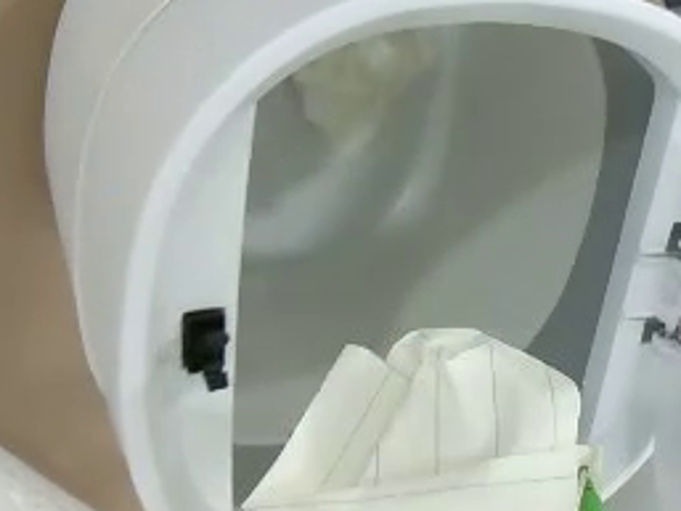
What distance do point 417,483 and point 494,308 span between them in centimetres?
16.3

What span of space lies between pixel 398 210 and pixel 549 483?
0.199 metres

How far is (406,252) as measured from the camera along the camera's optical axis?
1.010 feet

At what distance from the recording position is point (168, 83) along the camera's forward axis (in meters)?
0.152

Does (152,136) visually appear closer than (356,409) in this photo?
No

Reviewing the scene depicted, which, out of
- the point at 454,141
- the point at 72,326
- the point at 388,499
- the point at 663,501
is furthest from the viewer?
the point at 72,326

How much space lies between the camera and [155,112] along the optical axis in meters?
0.151

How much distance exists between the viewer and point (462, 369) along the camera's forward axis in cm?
12.4

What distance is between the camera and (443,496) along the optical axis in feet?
0.376

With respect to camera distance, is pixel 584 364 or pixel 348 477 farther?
pixel 584 364

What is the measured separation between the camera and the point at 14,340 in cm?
29.4

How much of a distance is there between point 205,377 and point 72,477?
186 millimetres

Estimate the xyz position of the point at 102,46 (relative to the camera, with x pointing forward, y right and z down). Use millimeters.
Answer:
(197, -51, -43)

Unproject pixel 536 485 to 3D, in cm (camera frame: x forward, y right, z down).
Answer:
(11.5, 2.4, 2.9)

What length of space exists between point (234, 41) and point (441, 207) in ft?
0.518

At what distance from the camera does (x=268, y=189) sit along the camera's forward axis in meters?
0.299

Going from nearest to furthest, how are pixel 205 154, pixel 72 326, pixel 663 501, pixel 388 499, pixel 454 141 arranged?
pixel 388 499 → pixel 205 154 → pixel 663 501 → pixel 454 141 → pixel 72 326

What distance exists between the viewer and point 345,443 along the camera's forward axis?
12.0cm

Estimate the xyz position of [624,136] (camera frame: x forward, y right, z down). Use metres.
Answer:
(0.205, 0.062, -0.027)

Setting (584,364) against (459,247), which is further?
(459,247)

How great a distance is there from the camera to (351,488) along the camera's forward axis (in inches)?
4.56

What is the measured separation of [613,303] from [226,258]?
0.093 metres

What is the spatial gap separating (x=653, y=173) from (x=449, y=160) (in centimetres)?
9.9
